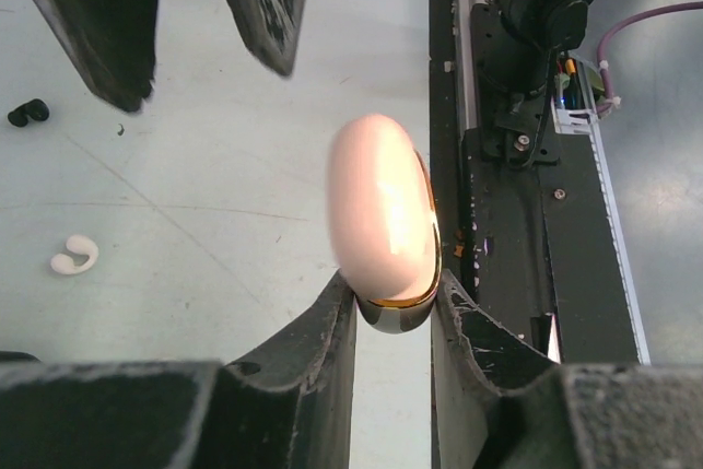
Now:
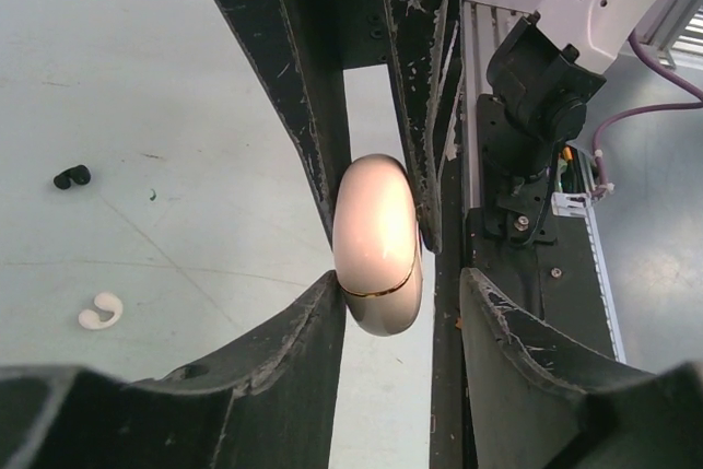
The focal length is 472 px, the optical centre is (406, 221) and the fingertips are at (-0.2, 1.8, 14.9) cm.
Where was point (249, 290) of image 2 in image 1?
[233, 226]
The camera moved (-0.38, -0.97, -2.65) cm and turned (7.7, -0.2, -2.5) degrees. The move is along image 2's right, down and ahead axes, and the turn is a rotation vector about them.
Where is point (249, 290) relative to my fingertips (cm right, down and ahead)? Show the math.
Match in image 1: (233, 226)
Lens distortion: small
With the camera's turn undone = (233, 226) rotated by (-7.7, 0.2, 2.5) degrees = (232, 282)
Parallax in x = 232 - 249 = -17 px
Pixels from centre = 232 - 406 = -174 px
Depth = (focal length · move right - pixels from centre · move ahead) / parallax = (472 · (-0.38) - (-174) · (-2.65)) / (-17) = (-179.36 - 461.1) / (-17) = -640.46 / (-17) = 37.7 cm
Right of the camera = (x - centre x) · depth / focal length = (249 - 406) · 37.7 / 472 = -12.5 cm
Down from the camera = (y - centre y) · depth / focal length = (290 - 221) · 37.7 / 472 = 5.5 cm
From the fingertips = (right, down, depth) - fingertips = (-12.5, 5.5, 37.7) - (-0.2, 1.8, 14.9) = (-12.3, 3.7, 22.8) cm
Would closing now pinch that exact spot? no
